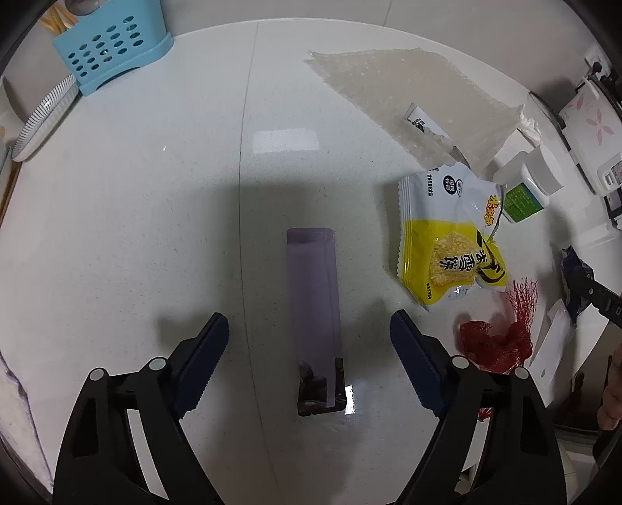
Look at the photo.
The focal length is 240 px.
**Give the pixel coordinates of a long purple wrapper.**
column 315, row 311

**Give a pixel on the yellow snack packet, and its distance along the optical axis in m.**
column 446, row 241, 0.105 m

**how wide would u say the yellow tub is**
not in frame

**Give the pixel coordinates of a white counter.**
column 155, row 194

